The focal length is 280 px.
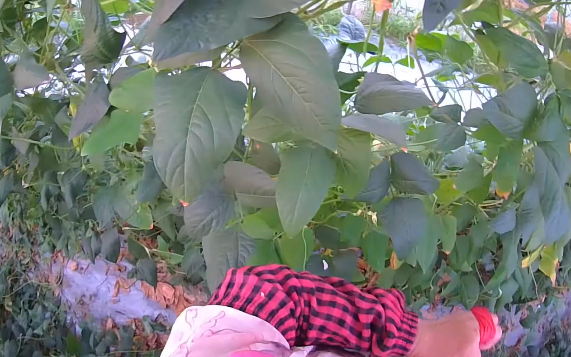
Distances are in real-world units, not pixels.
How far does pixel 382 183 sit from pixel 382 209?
0.038 meters

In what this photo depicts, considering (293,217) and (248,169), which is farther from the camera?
(248,169)

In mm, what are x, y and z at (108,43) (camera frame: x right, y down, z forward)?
(-234, -172, 279)

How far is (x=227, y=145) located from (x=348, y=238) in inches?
21.39

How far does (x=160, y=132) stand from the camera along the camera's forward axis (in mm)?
184

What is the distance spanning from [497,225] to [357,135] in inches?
10.40

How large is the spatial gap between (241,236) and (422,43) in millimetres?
436

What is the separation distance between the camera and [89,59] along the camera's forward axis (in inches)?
11.37

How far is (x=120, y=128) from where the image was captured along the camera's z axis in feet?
0.877

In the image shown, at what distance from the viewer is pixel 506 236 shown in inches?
16.29

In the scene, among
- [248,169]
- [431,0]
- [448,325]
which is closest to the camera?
[431,0]

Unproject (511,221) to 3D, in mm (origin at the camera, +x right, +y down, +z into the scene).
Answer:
(349, 76, 324)

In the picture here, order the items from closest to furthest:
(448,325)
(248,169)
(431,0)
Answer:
1. (431,0)
2. (448,325)
3. (248,169)

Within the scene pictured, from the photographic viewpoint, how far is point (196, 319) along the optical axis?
23.7cm

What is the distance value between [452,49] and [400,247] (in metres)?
0.353

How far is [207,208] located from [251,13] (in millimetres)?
279

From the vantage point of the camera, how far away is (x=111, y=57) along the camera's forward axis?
306mm

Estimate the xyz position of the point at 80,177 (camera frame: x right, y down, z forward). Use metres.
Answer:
(-0.469, 0.009, 0.511)

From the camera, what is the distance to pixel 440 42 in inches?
15.53

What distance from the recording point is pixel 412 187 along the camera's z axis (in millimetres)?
389

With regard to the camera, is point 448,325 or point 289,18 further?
point 448,325

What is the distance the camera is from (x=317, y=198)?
28.5 cm
